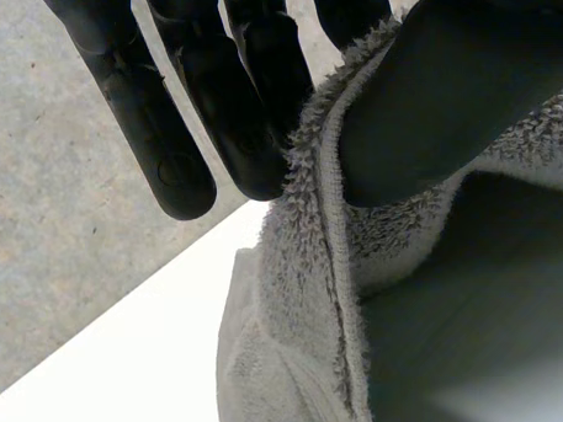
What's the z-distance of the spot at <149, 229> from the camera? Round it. 28 in
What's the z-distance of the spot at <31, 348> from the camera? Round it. 26 in
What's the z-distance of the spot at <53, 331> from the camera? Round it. 27 in
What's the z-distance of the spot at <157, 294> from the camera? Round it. 26 in
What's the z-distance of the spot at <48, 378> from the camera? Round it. 25 in
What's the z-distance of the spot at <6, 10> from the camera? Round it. 25 in
